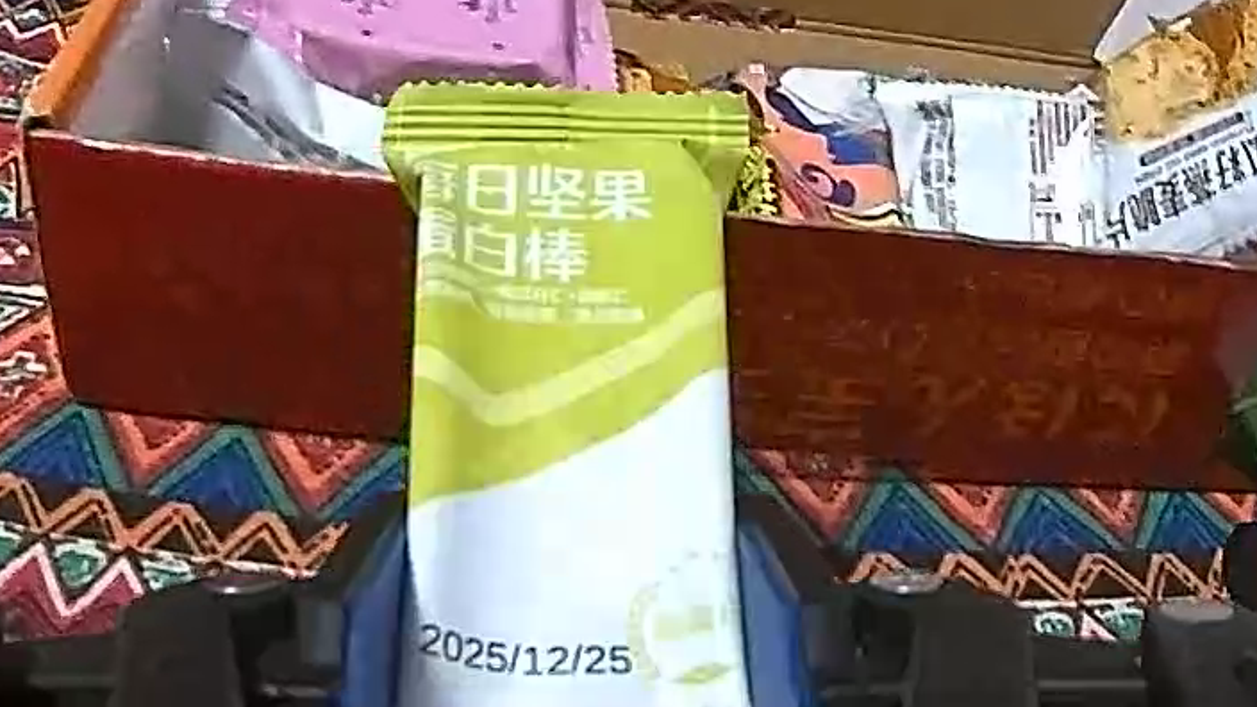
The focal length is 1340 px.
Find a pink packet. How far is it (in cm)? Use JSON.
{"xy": [365, 8], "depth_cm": 29.5}
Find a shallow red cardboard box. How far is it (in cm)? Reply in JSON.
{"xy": [236, 290], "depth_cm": 24.8}
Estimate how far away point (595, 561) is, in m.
0.136
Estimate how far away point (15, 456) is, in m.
0.255
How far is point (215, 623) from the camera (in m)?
0.098
